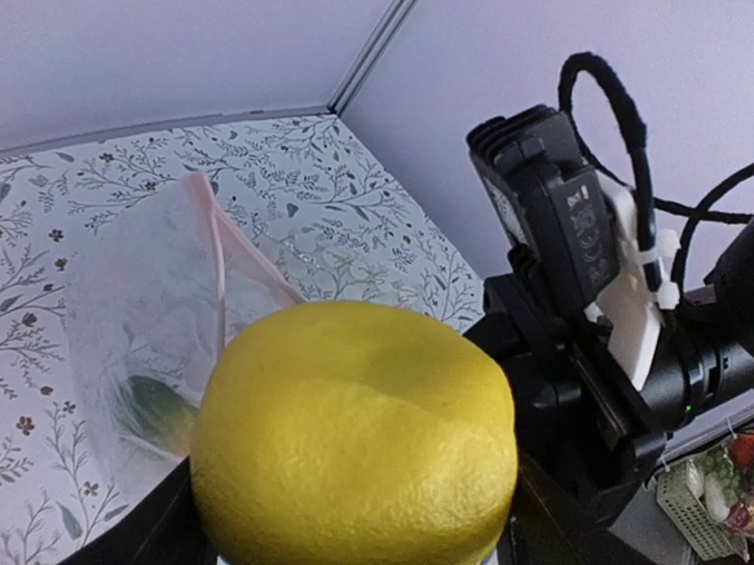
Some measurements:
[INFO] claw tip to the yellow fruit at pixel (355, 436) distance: 4cm.
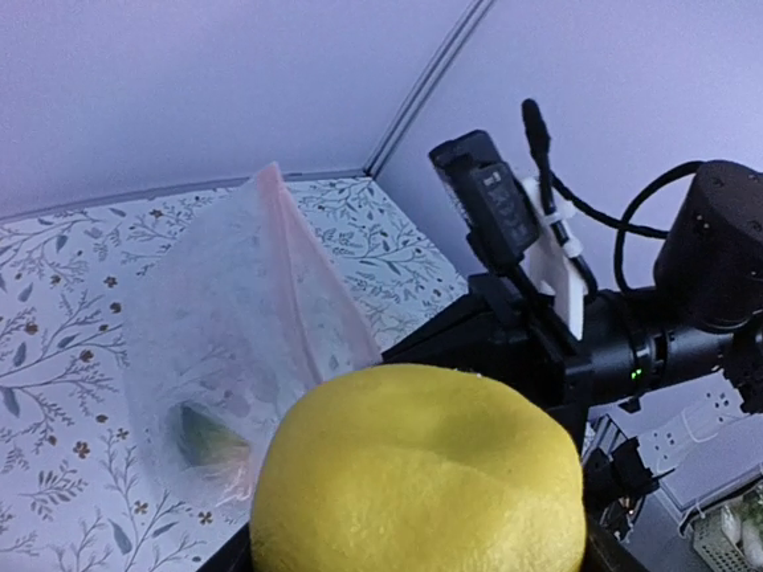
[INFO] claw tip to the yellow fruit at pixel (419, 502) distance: 3cm.
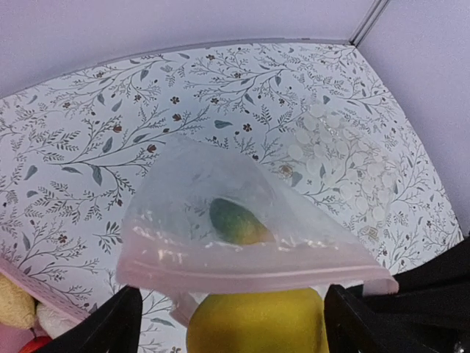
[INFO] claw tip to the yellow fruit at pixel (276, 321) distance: 2cm.
